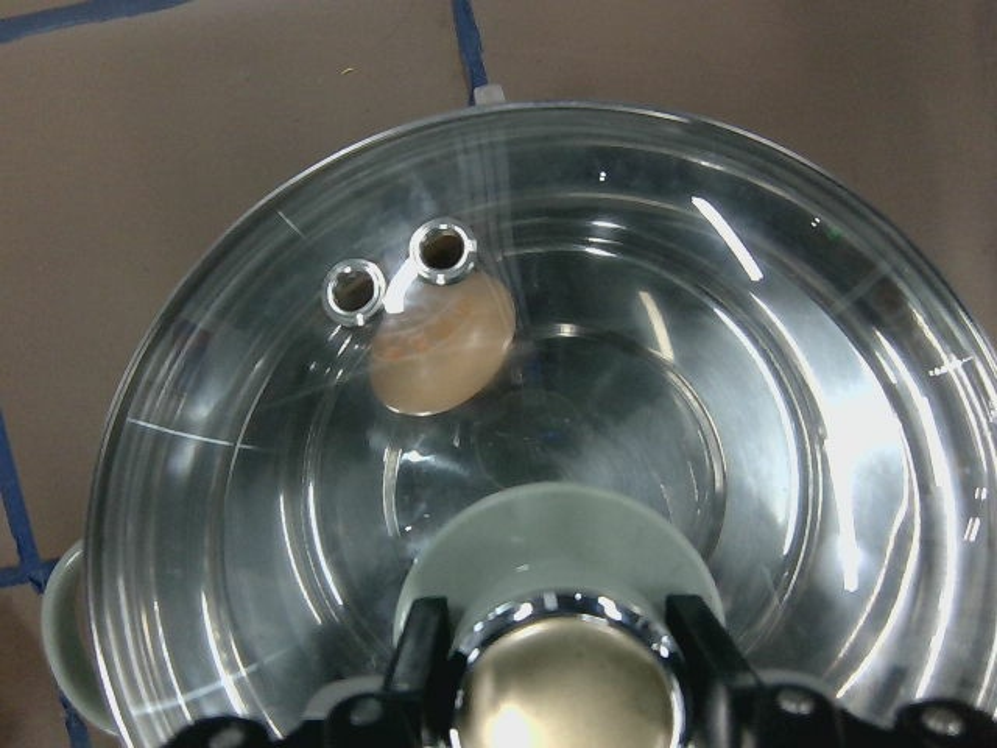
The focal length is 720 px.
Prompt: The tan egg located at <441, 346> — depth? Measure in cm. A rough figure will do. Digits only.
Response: 25

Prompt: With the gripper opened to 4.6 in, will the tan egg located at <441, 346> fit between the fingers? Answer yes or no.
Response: Yes

